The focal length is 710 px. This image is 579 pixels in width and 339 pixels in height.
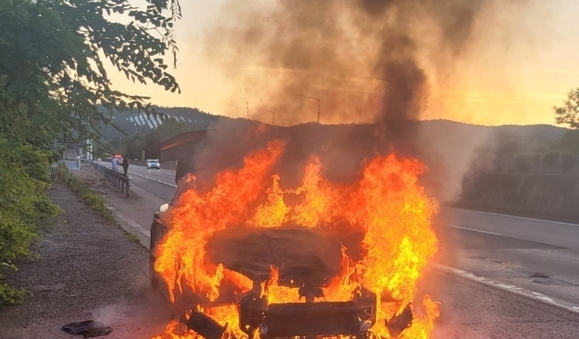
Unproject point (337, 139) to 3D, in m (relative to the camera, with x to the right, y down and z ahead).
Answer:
(0.58, -0.36, 8.75)

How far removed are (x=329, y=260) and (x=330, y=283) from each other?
0.22 m

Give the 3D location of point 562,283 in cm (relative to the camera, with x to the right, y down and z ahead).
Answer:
(380, 159, 988)

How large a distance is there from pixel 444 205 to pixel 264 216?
20633mm

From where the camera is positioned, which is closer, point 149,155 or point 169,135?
point 169,135

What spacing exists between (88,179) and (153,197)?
18237 mm

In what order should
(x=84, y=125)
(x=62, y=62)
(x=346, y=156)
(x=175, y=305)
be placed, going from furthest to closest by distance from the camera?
1. (x=346, y=156)
2. (x=175, y=305)
3. (x=84, y=125)
4. (x=62, y=62)

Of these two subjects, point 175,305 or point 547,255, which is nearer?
point 175,305

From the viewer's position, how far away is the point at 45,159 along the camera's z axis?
640 cm

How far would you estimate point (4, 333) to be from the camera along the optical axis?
22.6ft

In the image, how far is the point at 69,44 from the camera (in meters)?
3.64

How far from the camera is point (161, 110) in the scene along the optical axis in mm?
4647

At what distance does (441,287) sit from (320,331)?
3912mm

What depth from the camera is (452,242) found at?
15.0 metres

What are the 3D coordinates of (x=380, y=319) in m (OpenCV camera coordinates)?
(0.82, 1.35, 6.36)

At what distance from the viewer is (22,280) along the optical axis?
9904 mm

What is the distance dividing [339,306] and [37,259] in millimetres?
7485

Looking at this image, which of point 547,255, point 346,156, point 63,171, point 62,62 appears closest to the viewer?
point 62,62

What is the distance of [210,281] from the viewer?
636 cm

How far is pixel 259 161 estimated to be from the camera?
773cm

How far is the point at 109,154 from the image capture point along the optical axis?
188 inches

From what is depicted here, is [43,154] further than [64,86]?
Yes

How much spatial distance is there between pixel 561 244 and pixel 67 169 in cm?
1607
